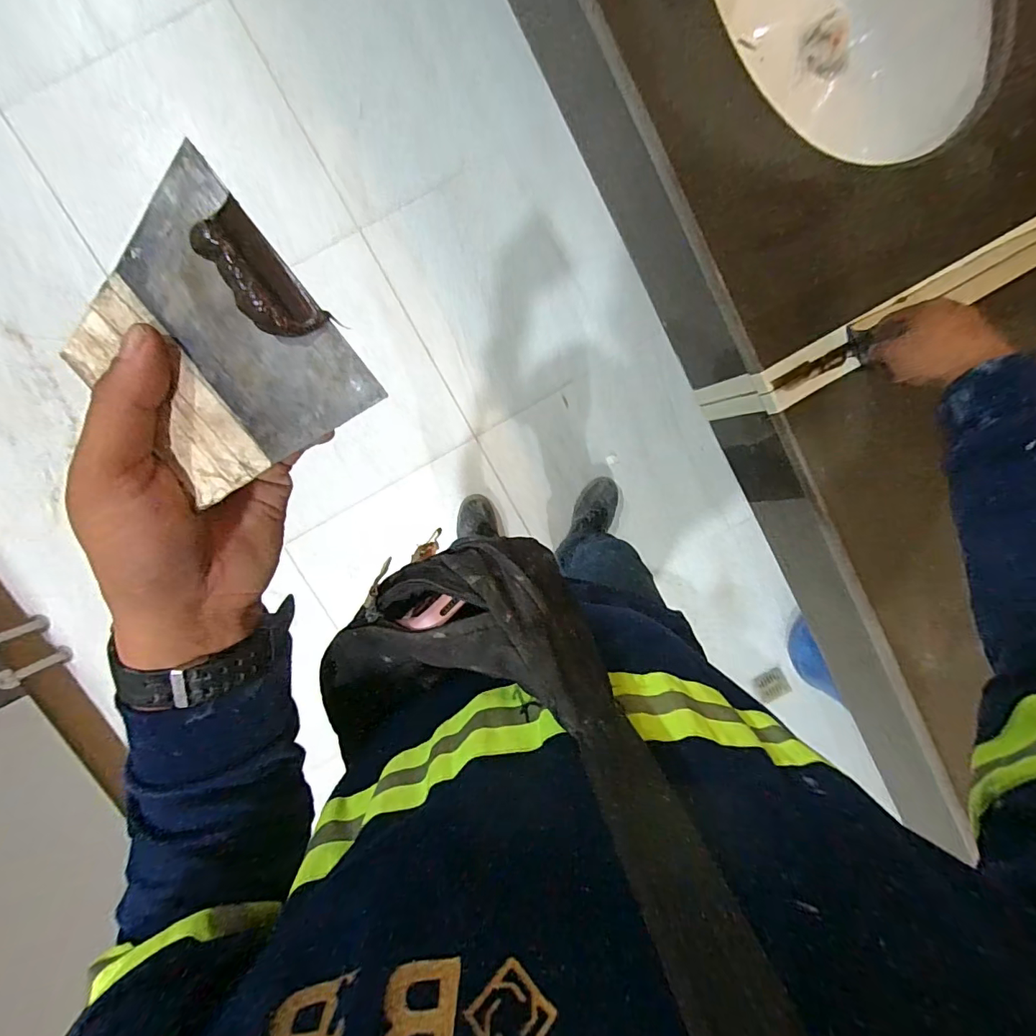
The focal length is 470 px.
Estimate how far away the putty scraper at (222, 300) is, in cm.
18.3
